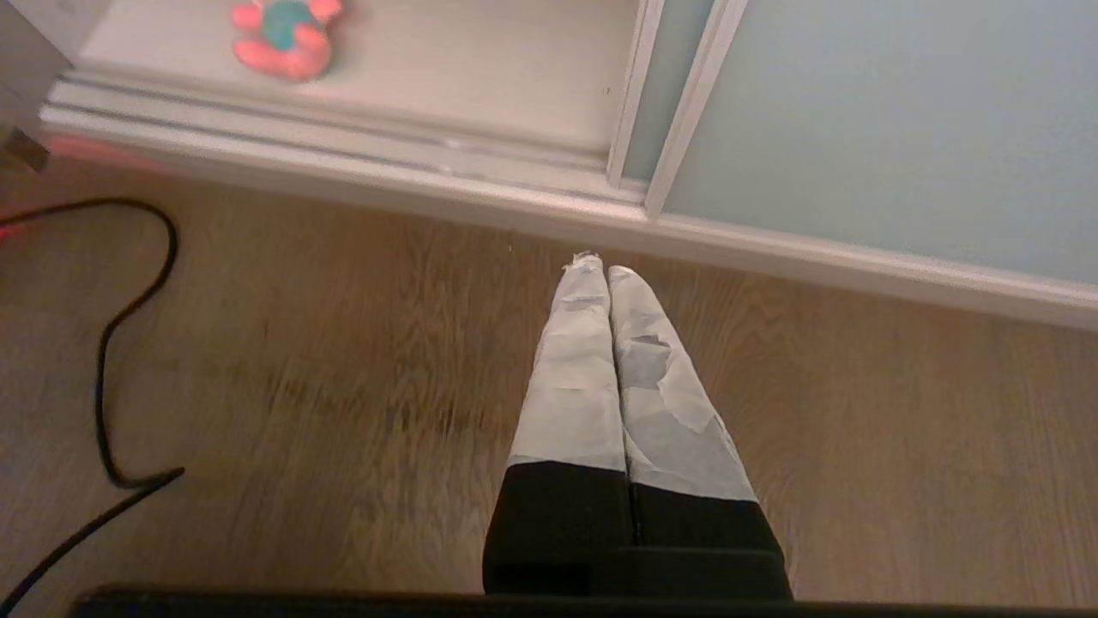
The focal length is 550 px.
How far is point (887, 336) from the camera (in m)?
0.721
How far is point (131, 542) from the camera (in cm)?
59.5
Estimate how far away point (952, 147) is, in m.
0.493
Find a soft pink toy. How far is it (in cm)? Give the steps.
Position in the image: (287, 54)
Opposite edges: (238, 40), (328, 40)
Apparent size = 328 - 238 = 90 px
Actual size ≈ 10.4 cm
Depth = focal length · actual size / apparent size = 550 · 10.4 / 90 = 63.6 cm
